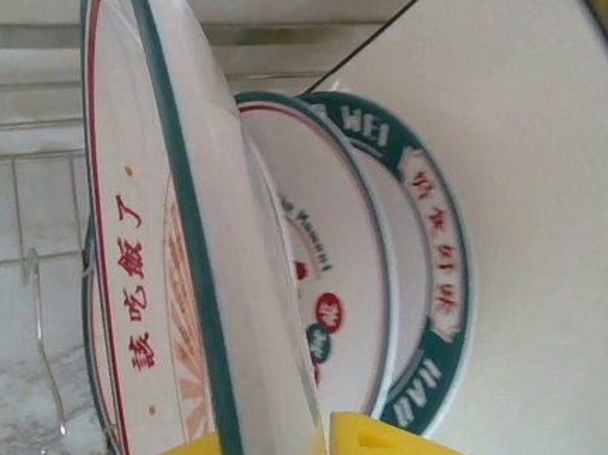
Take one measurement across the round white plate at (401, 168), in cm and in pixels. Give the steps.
Actual size ≈ 13.1 cm
Edge pixels: (366, 100), (443, 409)
Apparent size = √((443 − 366)² + (409 − 100)²) = 318 px
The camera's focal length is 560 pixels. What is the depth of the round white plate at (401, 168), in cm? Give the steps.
Depth = focal length × actual size / apparent size = 560 × 13.1 / 318 = 23.1 cm
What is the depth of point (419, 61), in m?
0.248
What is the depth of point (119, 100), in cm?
16.2
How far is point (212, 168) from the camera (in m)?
0.060
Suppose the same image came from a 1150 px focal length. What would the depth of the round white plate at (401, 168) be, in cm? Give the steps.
Depth = focal length × actual size / apparent size = 1150 × 13.1 / 318 = 47.4 cm
